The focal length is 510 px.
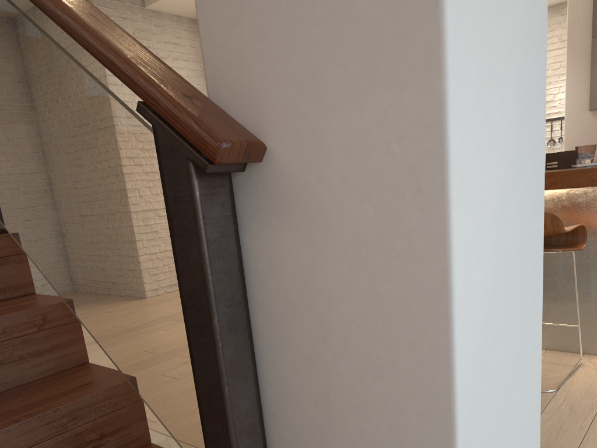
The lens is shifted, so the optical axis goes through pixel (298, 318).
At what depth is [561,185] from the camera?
2.09m

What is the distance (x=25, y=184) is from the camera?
131 centimetres

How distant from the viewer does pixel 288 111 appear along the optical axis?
80 cm

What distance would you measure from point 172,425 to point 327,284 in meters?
0.55

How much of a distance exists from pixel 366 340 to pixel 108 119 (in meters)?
0.68

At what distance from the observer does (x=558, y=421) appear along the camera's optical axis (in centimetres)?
194

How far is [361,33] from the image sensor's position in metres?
0.69

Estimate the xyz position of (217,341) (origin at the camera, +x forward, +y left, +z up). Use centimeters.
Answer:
(91, 15, -4)

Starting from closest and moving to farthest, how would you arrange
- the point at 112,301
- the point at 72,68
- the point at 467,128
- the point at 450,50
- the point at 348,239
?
the point at 450,50 → the point at 467,128 → the point at 348,239 → the point at 72,68 → the point at 112,301

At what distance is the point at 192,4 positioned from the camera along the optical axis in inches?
198

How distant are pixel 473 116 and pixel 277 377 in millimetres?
552

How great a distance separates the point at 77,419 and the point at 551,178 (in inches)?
78.3

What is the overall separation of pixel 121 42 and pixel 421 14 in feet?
1.86

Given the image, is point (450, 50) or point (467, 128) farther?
point (467, 128)

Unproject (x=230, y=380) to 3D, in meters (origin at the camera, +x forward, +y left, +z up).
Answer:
(0.94, 0.13, -0.11)

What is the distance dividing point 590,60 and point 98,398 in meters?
4.44

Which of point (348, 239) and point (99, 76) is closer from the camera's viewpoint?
point (348, 239)

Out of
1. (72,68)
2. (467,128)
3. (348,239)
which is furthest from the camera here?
(72,68)

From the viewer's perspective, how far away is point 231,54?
33.2 inches

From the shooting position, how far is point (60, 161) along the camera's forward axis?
46.0 inches

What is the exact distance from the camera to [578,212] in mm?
2431

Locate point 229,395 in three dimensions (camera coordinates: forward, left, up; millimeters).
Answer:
(946, 127, -143)
